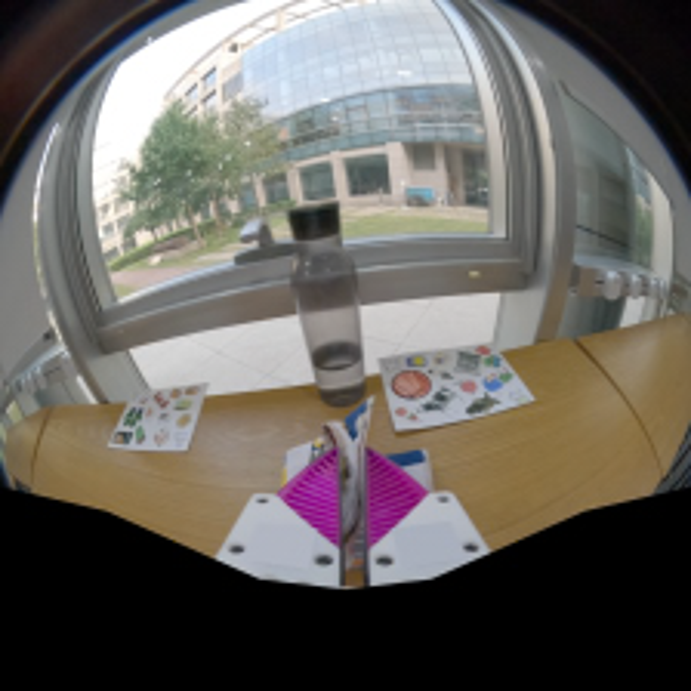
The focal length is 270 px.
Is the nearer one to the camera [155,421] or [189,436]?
[189,436]

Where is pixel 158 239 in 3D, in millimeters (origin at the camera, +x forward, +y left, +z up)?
(375, 342, 193)

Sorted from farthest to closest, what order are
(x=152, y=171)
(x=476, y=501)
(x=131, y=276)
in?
1. (x=131, y=276)
2. (x=152, y=171)
3. (x=476, y=501)

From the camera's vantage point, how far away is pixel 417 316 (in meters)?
2.127

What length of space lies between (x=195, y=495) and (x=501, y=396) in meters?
0.426

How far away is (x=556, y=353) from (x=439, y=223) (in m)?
0.318

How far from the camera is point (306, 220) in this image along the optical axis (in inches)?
9.24

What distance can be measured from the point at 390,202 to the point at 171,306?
1.308 ft

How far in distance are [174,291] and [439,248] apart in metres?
0.442

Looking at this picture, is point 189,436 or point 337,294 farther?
point 189,436

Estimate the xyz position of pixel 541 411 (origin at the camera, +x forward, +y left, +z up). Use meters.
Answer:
(0.291, -0.270, -0.093)

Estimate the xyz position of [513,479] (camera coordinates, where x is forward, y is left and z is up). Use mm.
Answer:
(226, -185, -150)

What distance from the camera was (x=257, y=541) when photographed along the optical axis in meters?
0.067

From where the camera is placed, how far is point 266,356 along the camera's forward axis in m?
2.142

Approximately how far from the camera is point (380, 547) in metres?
0.067

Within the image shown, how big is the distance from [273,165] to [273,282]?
0.192m

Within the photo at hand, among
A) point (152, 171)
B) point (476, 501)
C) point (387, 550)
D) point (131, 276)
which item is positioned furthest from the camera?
point (131, 276)

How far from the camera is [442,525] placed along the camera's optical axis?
0.073m

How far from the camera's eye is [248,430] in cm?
33.9

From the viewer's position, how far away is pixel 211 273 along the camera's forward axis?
0.383 metres

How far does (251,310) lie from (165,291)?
0.545 feet

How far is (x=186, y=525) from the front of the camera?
215 millimetres

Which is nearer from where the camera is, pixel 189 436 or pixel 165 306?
pixel 189 436
